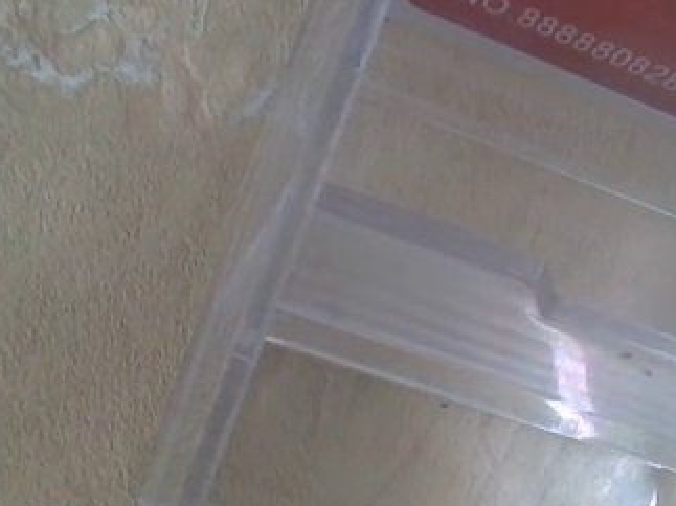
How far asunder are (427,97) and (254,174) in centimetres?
2.8

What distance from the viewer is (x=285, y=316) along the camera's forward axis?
0.120 m

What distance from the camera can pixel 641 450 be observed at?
13.0cm

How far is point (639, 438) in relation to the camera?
0.425 feet

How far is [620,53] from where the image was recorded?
0.281ft

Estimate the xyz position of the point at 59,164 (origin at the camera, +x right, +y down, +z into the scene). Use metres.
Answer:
(-0.039, -0.012, 0.115)

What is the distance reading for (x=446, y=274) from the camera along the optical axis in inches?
4.84

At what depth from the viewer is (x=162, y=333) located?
0.387 ft

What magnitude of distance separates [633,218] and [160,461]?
8.1cm

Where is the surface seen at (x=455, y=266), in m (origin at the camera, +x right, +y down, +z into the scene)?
(0.018, 0.002, 0.123)

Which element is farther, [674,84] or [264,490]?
[264,490]

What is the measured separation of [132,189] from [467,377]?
0.057 meters

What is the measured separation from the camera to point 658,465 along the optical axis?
0.130 meters

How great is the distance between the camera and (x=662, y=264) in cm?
12.8

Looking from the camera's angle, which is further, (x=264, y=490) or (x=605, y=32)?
(x=264, y=490)

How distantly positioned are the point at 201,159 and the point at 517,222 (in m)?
0.048

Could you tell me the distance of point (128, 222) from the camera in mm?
116

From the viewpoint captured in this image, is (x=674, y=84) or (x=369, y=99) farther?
(x=369, y=99)

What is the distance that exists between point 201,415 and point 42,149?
0.143ft

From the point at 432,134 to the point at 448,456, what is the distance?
49 mm

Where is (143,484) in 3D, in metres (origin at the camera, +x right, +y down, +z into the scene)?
(-0.028, 0.033, 0.119)
